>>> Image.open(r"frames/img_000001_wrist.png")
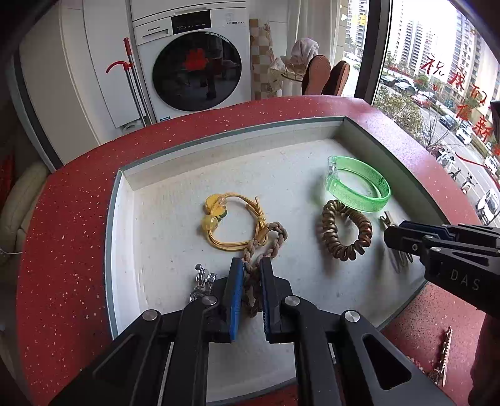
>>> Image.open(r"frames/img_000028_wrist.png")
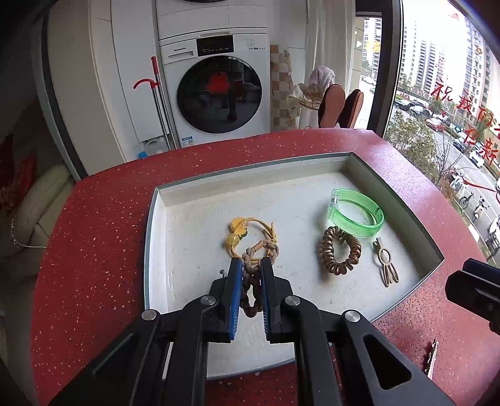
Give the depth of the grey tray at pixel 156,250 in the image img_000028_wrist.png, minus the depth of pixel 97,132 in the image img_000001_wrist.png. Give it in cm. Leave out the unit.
-44.3
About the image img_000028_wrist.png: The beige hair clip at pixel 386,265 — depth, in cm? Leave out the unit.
16.3
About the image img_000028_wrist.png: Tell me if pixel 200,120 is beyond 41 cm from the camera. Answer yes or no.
yes
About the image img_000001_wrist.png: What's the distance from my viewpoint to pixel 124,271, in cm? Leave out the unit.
12.1
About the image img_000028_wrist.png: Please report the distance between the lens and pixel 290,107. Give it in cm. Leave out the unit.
91.5
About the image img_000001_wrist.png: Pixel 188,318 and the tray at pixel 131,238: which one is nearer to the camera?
pixel 188,318
